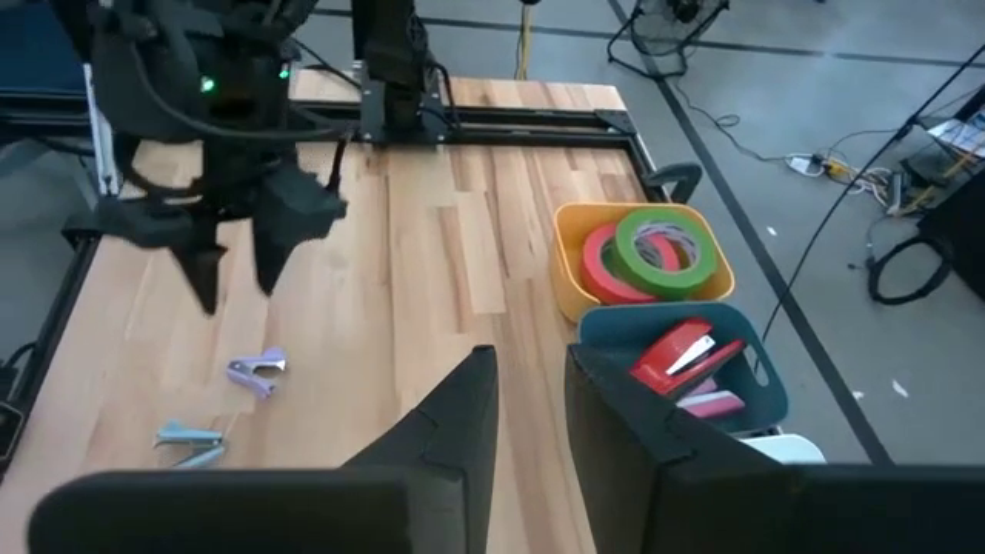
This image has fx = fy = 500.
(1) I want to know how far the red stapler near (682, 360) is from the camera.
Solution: roughly 514 mm
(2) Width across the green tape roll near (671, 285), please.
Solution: roughly 120 mm
